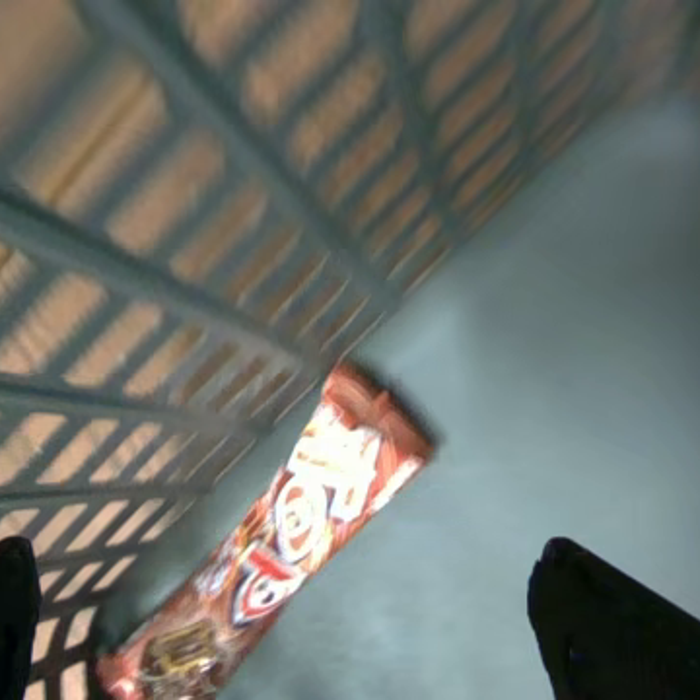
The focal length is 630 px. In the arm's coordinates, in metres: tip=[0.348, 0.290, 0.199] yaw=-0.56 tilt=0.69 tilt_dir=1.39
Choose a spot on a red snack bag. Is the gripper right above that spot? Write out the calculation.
Red snack bag: at (362, 450)
Going straight down, the gripper lands at: (404, 505)
Error right in the image ~ -0.017 m
Error up in the image ~ 0.024 m
Image right, in the arm's axes = (cos(yaw), sin(yaw)) = (cos(-0.56), sin(-0.56)) = (0.847, -0.531)
Image up, in the arm's axes = (-sin(yaw), cos(yaw)) = (0.531, 0.847)
Move = error right * image right + error up * image up = -0.017 * (0.847, -0.531) + 0.024 * (0.531, 0.847) = (-0.002, 0.029) m
Goal = tip + move = (0.348, 0.290) + (-0.002, 0.029) = (0.346, 0.319) m
Distance to move = sqrt((-0.002)**2 + 0.029**2) = 0.029 m
Lined up (within 0.02 m)? 0.029 >= 0.02, so no
